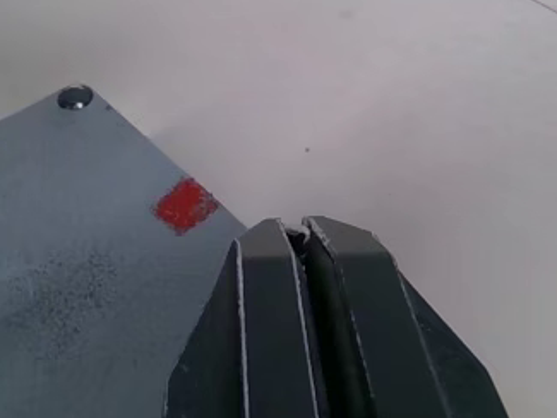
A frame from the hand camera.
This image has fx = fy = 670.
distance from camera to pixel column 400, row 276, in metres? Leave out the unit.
0.075

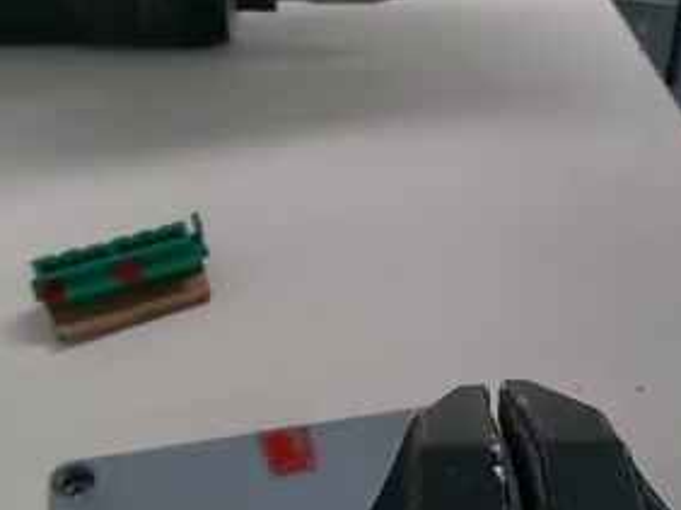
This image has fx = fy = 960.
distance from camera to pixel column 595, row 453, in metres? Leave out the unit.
0.072

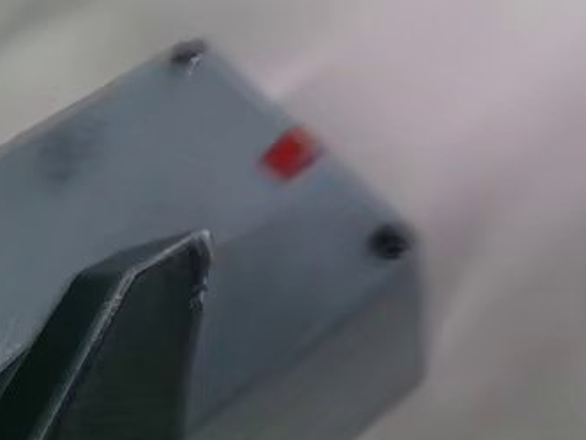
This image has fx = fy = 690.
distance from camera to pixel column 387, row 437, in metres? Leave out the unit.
0.156

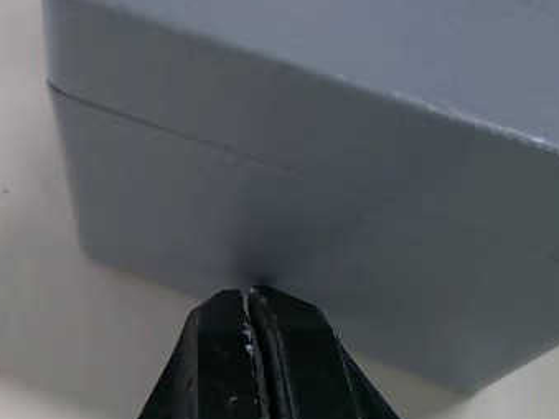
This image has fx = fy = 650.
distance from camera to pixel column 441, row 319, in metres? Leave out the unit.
0.093

